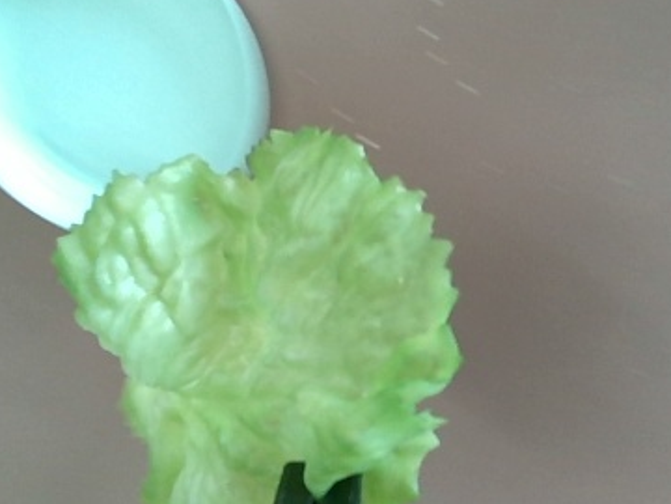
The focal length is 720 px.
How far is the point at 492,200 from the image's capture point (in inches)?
18.49

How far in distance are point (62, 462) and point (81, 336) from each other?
12.3 centimetres

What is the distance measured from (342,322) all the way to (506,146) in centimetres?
32.1

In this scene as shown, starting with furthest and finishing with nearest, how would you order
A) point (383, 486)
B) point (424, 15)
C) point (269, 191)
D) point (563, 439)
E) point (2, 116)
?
point (563, 439)
point (2, 116)
point (424, 15)
point (269, 191)
point (383, 486)

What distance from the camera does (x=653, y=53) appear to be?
42.2 centimetres

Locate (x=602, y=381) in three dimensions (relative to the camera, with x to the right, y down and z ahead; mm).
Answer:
(194, 94, 512)

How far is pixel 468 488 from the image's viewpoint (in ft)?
1.842

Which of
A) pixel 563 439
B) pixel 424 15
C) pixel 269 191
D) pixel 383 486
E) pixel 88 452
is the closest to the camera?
pixel 383 486

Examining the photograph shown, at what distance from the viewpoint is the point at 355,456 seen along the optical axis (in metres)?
0.153

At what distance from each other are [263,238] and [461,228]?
32.4 centimetres

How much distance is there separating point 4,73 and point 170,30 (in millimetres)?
113

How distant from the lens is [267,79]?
454mm

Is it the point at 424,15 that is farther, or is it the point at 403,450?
the point at 424,15

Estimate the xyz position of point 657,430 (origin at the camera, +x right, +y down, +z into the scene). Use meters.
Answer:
(0.239, 0.132, 0.523)

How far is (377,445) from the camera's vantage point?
0.155m

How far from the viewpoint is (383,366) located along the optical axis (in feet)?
0.524

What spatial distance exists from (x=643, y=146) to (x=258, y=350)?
0.361m

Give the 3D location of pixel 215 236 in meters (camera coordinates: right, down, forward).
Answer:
(-0.028, -0.004, 0.173)

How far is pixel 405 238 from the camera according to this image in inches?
6.52

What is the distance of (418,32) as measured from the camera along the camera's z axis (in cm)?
43.4

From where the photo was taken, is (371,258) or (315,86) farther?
(315,86)

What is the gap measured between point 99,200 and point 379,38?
305 mm
